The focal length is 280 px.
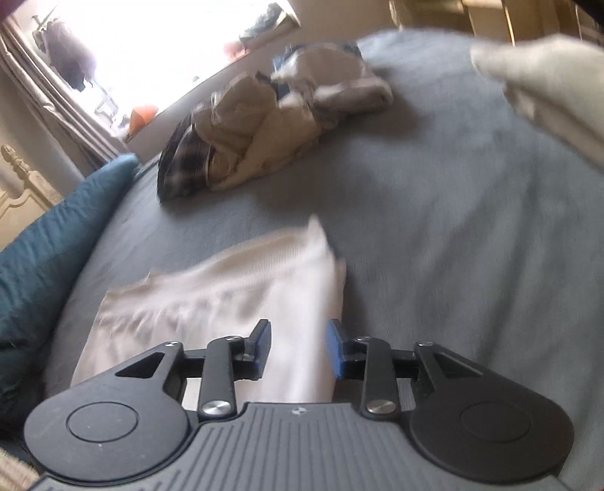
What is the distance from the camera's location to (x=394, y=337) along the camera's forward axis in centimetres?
20.4

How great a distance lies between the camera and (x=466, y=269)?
20.3 cm

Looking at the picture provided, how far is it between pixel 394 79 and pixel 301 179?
32.6 centimetres

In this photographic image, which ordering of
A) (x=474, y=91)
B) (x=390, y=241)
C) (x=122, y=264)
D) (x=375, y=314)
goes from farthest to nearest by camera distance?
1. (x=122, y=264)
2. (x=474, y=91)
3. (x=390, y=241)
4. (x=375, y=314)

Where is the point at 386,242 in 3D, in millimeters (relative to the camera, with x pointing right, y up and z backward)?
(83, 17, -260)

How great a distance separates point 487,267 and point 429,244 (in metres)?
0.059

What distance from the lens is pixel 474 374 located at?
67 mm

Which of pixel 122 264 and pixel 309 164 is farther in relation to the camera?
pixel 122 264

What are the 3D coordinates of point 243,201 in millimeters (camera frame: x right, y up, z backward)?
(-86, 91, -433)

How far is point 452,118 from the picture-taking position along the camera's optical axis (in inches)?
12.49

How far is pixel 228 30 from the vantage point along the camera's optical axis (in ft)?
5.364

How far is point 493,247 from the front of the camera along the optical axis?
0.199m

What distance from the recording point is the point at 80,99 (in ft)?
4.191

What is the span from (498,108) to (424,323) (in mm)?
333

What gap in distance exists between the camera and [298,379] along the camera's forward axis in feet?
0.689

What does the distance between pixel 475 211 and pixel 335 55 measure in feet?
1.512

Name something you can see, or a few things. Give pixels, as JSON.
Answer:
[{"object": "teal duvet", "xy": [44, 241]}]

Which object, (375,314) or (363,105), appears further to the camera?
(363,105)
